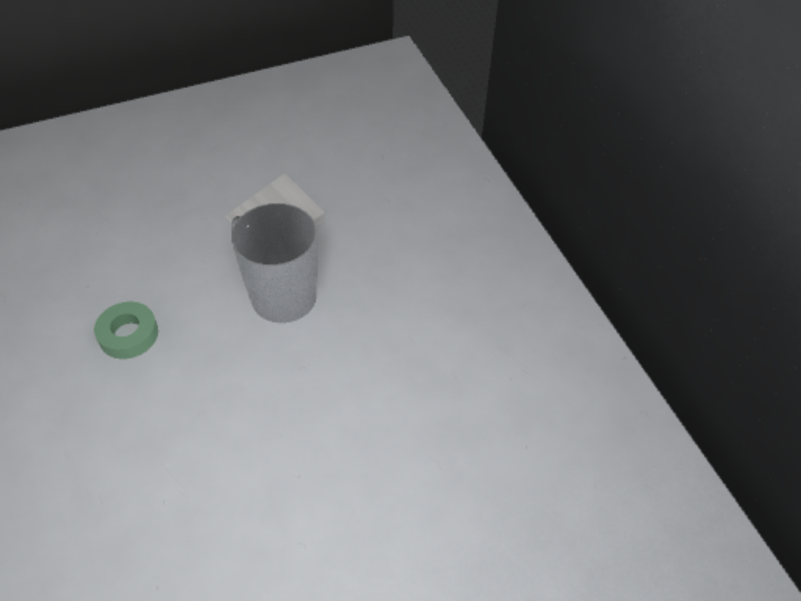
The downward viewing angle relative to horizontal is 52°.
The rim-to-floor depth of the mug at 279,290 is 10 centimeters.
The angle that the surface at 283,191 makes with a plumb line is 78°.
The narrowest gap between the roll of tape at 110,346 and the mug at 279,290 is 11 centimeters.
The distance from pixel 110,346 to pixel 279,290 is 20 centimeters.
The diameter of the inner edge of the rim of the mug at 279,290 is 9 centimeters.
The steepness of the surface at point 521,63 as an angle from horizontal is 90°.
